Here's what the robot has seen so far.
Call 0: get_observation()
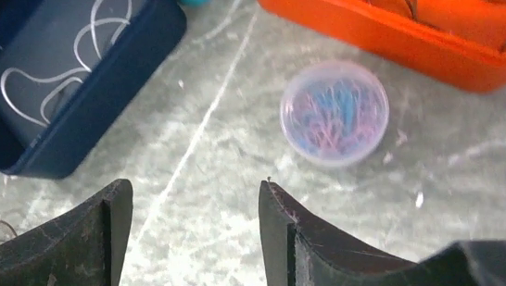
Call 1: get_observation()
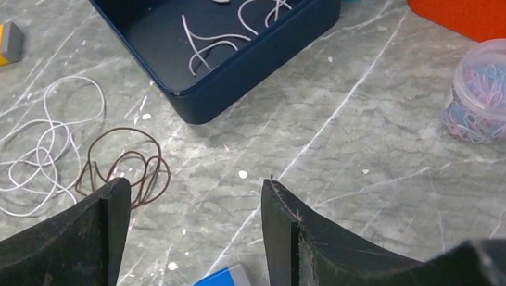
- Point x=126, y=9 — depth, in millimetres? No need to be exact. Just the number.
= 427
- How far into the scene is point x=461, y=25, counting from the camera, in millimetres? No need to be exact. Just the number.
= 353
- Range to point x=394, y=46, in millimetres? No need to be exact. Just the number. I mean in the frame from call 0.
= 256
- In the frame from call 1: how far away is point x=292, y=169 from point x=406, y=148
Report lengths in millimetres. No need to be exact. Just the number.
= 90
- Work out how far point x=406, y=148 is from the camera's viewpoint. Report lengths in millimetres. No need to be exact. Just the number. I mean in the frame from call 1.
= 331
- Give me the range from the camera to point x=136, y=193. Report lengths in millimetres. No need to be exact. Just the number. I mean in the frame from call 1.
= 350
